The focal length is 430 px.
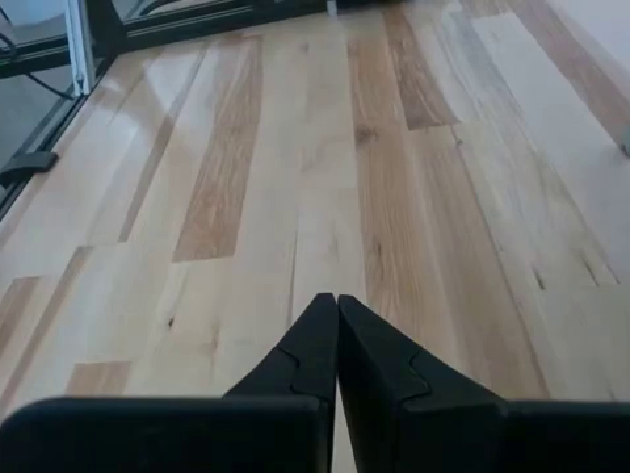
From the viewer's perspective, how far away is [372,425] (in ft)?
0.23

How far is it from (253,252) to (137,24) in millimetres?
486

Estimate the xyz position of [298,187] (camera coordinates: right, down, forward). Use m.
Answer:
(-0.013, -0.037, 0.324)

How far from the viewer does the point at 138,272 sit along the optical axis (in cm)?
29.3

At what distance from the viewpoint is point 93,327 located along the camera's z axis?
26.6 centimetres

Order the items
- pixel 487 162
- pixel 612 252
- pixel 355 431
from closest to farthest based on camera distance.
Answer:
pixel 355 431 < pixel 612 252 < pixel 487 162

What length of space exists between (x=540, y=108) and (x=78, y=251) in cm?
37.2

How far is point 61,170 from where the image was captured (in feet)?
1.33

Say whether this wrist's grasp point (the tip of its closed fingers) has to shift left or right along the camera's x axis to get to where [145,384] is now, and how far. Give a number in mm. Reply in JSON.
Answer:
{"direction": "left", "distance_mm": 101}

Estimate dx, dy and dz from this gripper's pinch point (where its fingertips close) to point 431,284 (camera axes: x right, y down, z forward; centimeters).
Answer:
(6.0, 0.8, 13.6)

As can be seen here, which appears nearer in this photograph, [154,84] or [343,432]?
[343,432]

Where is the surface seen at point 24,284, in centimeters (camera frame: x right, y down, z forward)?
(-21.5, 3.5, 30.4)

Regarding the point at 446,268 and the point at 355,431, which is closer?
the point at 355,431

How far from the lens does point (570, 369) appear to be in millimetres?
201

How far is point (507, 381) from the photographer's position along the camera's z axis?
7.95 inches

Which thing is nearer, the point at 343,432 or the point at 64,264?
the point at 343,432

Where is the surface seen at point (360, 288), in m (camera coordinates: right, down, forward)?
(0.026, 0.030, 0.252)

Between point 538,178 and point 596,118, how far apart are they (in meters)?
0.08

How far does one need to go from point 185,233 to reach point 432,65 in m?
0.28

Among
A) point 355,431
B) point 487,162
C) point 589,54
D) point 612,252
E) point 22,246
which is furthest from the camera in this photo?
point 589,54

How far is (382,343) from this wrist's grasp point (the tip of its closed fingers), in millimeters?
34

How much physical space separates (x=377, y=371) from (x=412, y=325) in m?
0.17

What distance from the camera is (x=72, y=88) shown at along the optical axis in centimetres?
53.5

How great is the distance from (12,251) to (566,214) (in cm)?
40.2

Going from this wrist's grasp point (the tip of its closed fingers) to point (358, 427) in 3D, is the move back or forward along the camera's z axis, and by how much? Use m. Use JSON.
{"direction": "back", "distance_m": 0.030}

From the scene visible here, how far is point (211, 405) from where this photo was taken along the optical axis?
1.39 inches

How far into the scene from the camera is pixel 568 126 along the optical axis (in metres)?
0.32
